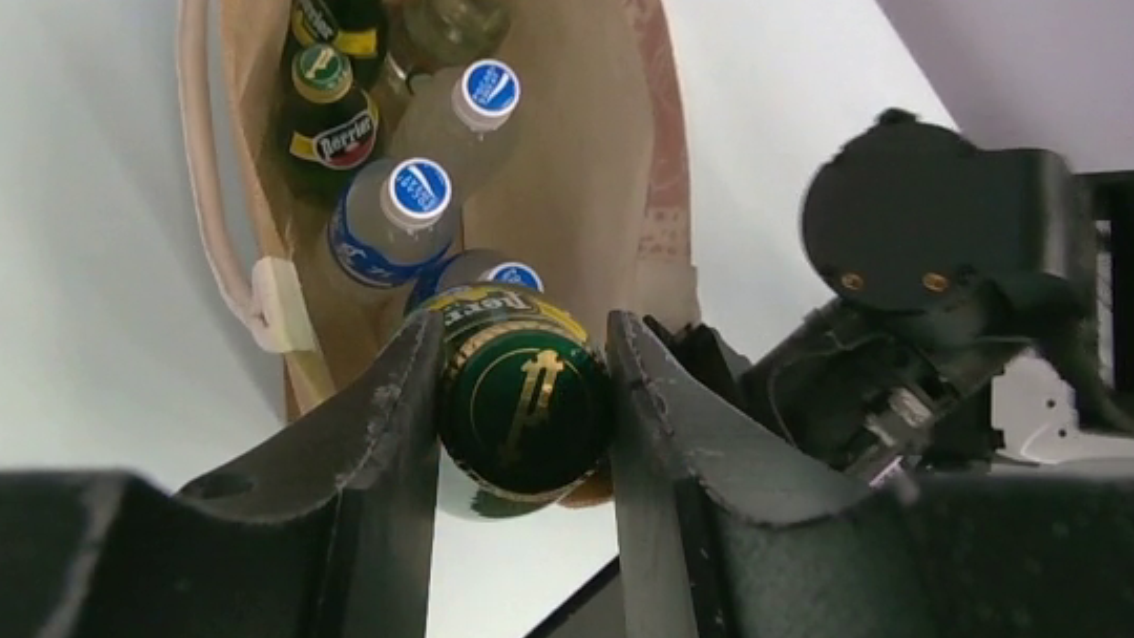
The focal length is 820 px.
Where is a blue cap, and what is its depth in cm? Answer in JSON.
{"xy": [421, 187], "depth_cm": 38.6}
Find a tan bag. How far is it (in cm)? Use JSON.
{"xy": [589, 200], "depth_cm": 49.9}
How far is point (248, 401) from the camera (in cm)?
52.9
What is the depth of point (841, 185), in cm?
24.8
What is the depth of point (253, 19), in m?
0.389
